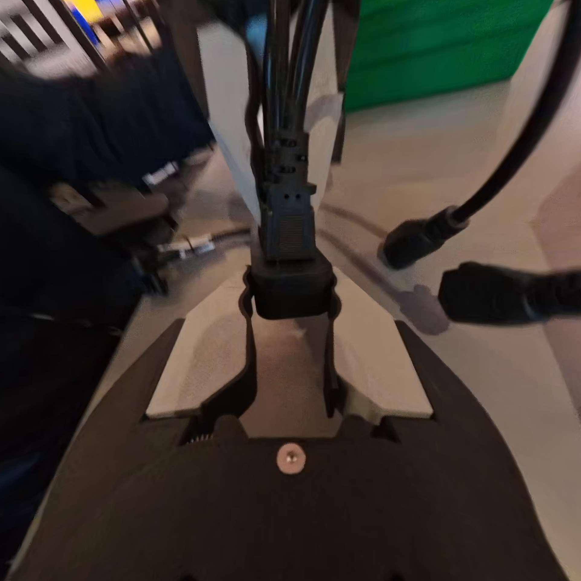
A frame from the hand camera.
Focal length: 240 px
d(the black socket block seen at (292, 298), the tan table seen at (440, 176)) (cm): 24
the spot at (331, 357) depth from viewpoint (cm): 8
direct distance the black plug seen at (289, 226)–the spot at (122, 0) (cm): 234
the spot at (141, 68) distance from viewpoint (cm): 24
distance from camera to the black plug seen at (289, 226) (cm): 11
depth reading for the black socket block seen at (292, 298) (cm): 11
the spot at (115, 270) to the spot at (347, 312) straight line (cm): 39
